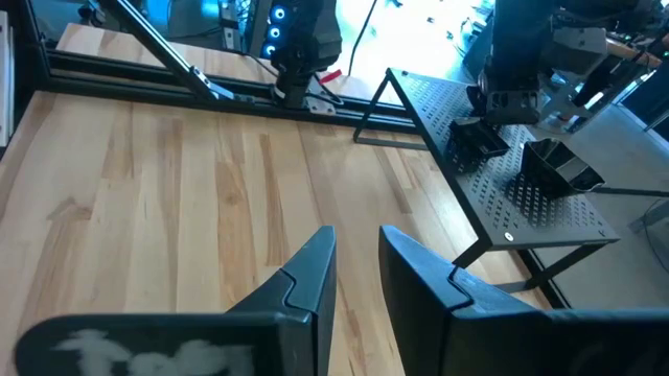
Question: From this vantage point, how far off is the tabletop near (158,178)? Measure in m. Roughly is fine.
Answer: roughly 0.44 meters

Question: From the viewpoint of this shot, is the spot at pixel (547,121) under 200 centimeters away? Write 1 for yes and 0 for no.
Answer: 0

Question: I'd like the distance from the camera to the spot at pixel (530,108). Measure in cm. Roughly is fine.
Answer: roughly 38 centimeters

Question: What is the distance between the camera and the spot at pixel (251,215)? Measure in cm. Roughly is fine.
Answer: roughly 45 centimeters

